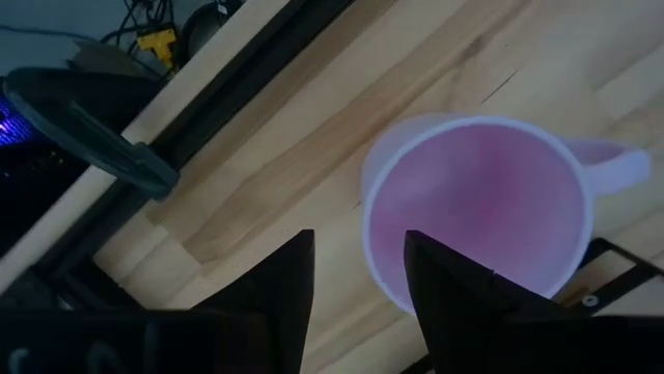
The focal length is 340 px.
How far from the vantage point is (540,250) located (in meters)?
0.141

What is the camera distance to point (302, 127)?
211 millimetres

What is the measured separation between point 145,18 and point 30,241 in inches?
39.66

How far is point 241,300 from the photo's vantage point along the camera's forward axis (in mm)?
60

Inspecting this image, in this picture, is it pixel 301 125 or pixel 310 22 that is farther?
pixel 301 125

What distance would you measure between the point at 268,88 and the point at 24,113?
0.406 ft

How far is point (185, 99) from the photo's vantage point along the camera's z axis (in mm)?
205

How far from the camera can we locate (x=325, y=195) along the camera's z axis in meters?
0.221

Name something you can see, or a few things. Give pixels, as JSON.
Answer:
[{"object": "purple mug", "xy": [477, 209]}]

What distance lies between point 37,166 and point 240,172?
1.837ft

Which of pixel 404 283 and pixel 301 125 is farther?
pixel 301 125

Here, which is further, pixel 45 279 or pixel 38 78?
pixel 45 279

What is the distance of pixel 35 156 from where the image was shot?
577mm

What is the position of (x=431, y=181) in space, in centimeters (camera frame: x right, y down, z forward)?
(5.9, -0.5, 20.5)

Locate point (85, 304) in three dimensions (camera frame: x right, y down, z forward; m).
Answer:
(-0.174, 0.080, 0.232)

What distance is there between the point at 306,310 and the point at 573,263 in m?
0.108

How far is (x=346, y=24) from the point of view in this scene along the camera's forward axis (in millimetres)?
194

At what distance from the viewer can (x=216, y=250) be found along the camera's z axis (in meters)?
0.236
